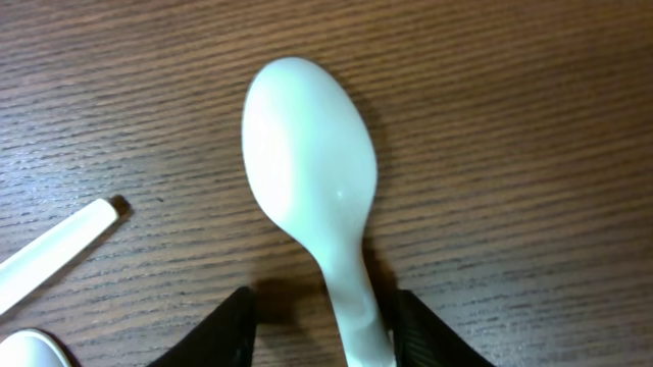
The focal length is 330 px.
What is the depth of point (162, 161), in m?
0.096
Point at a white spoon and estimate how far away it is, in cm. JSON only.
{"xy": [307, 143], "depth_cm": 8.2}
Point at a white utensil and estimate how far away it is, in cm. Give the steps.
Position in the image: (35, 263)
Edge pixels: (39, 238), (61, 266)
Size in the image = √((61 - 39)² + (266 - 238)²) = 36 px
True size ≈ 1.0 cm
Distance = focal length · true size / size in the image = 330 · 1.0 / 36 = 9.2 cm
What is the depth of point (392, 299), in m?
0.098
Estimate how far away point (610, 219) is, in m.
0.101
